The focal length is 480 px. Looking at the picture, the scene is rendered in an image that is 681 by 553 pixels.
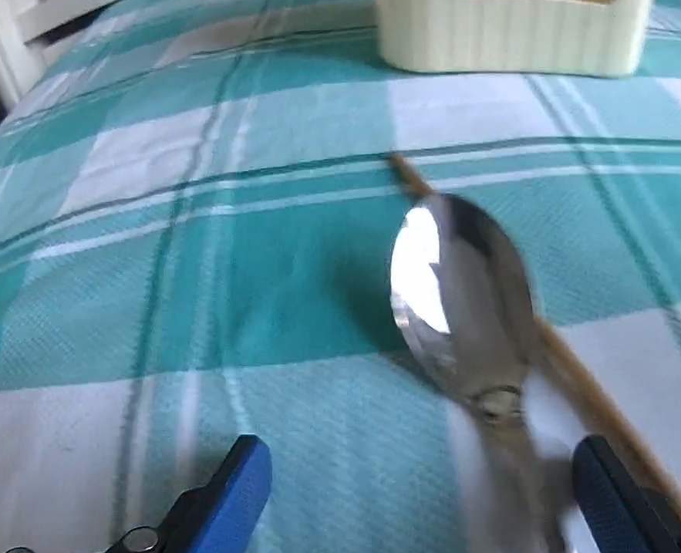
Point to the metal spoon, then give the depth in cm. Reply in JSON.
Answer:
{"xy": [468, 301], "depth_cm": 12.8}

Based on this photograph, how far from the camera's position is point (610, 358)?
0.399 feet

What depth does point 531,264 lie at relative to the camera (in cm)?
14.8

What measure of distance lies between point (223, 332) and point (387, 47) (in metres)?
0.189

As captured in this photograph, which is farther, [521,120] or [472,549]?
[521,120]

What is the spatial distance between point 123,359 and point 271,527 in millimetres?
79

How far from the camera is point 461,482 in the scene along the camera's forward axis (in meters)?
0.108

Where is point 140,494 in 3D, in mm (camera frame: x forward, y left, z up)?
(118, 60, -60)

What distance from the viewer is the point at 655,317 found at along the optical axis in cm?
12.7

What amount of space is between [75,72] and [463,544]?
0.478m

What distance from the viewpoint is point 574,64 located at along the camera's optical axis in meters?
0.229

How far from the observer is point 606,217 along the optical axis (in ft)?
0.520

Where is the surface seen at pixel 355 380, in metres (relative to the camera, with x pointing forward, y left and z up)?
(0.132, -0.004, -0.029)

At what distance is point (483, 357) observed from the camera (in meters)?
0.123

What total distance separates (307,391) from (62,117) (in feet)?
1.015

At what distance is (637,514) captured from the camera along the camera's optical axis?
0.066 m
